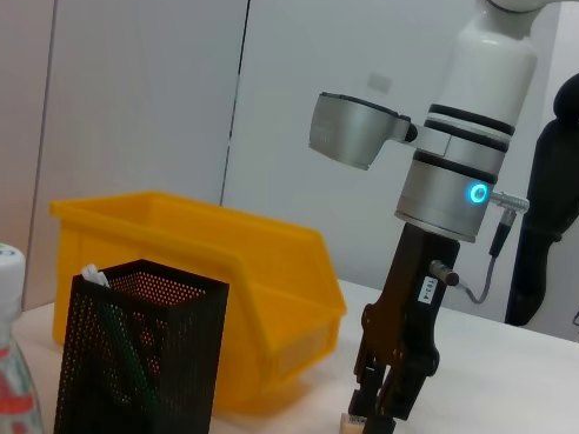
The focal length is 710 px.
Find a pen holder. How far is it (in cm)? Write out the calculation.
Position in the image: (145, 334)
Edge pixels: (64, 342), (216, 361)
Size in pixels = sqrt((216 - 64)^2 + (361 - 342)^2) = 153 px
Real size ≈ 9.6 cm
Depth = focal length * real size / size in pixels = 710 * 9.6 / 153 = 44.5 cm
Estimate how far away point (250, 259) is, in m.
0.64
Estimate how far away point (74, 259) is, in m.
0.58
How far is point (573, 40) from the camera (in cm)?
240.9
